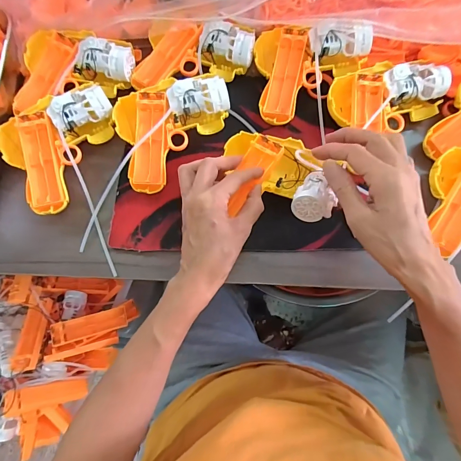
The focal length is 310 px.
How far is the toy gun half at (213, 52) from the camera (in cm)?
38.1
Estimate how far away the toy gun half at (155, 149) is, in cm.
35.9
